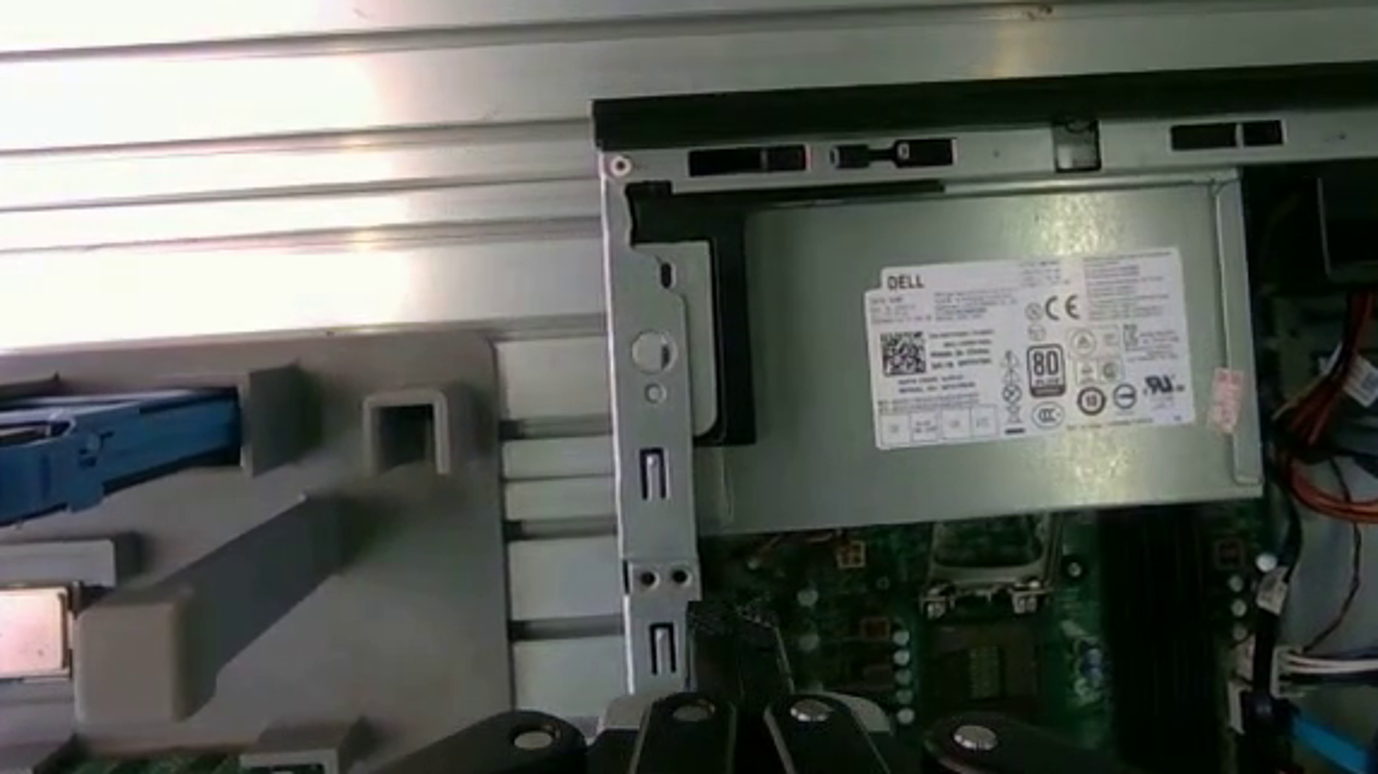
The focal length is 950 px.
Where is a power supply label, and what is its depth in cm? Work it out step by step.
Pixel: (1006, 349)
Endpoints: (868, 360), (1187, 334)
Size in pixels = √((1187 − 868)² + (360 − 334)²) = 320 px
Actual size ≈ 7.7 cm
Distance from the camera = focal length × actual size / size in pixels = 950 × 7.7 / 320 = 22.9 cm
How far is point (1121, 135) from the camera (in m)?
0.217
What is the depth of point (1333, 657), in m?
0.329
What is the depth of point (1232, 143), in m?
0.218
